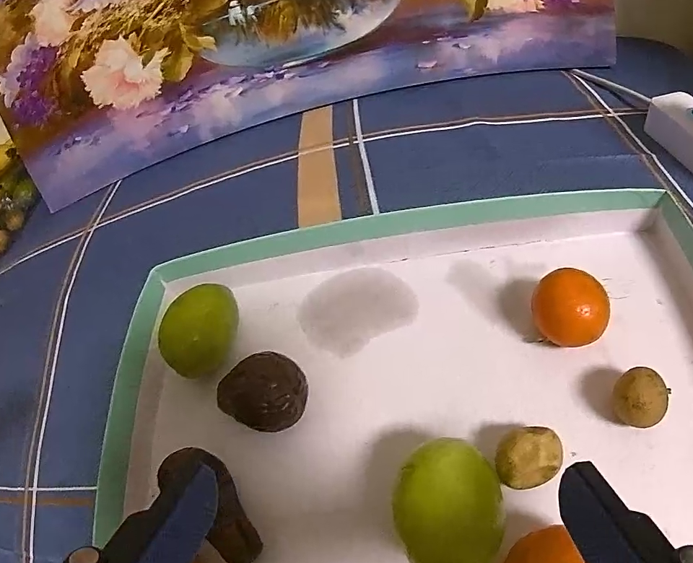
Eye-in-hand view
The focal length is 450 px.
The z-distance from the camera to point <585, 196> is 0.20 m.
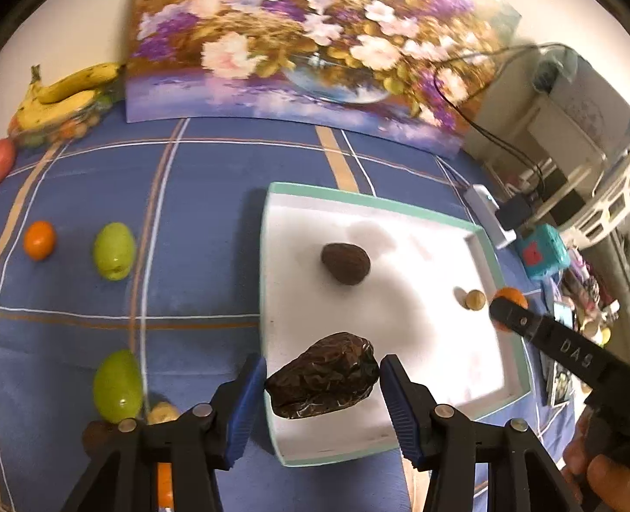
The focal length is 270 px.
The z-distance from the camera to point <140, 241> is 0.20 m.
